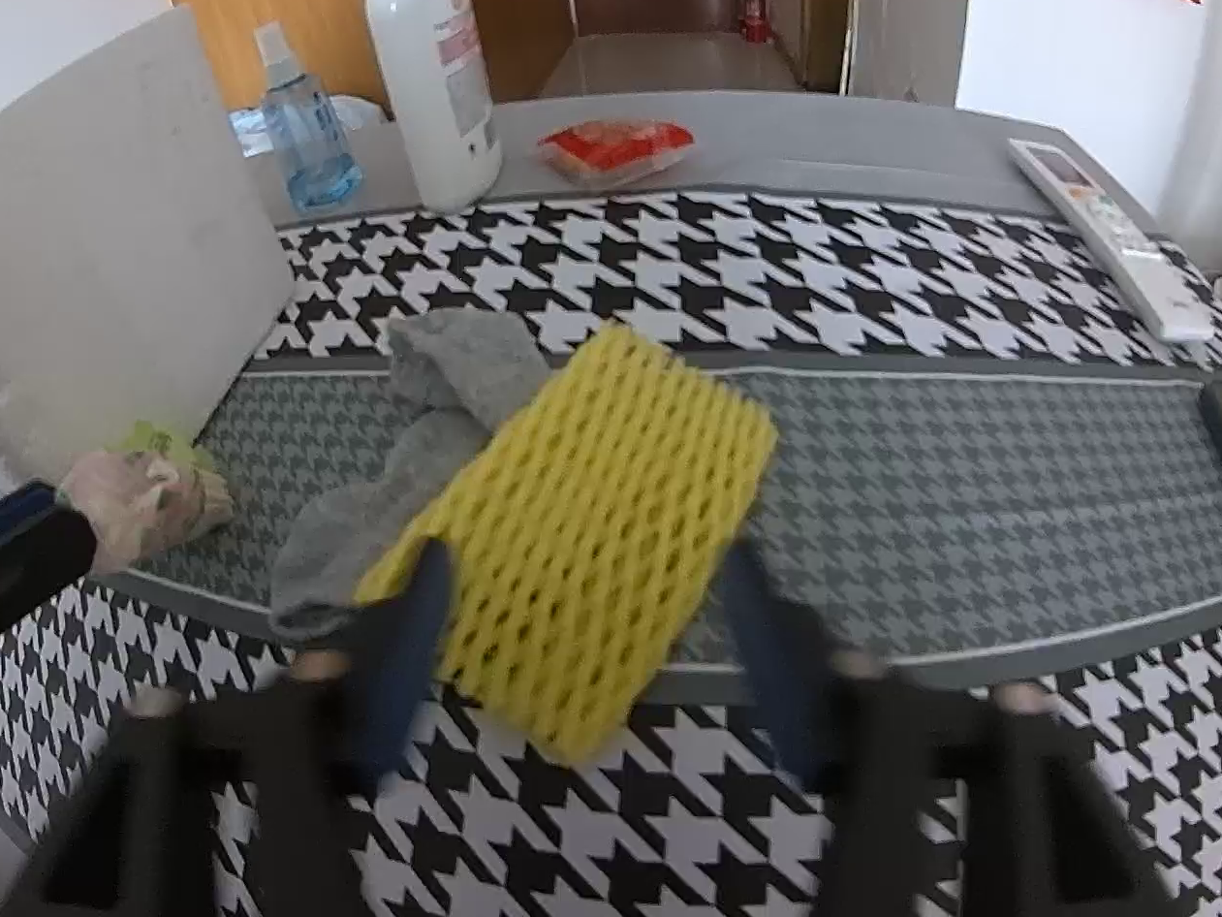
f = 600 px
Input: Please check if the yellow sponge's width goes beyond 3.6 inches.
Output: No
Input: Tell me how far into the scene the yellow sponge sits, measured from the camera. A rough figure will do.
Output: ~6 inches
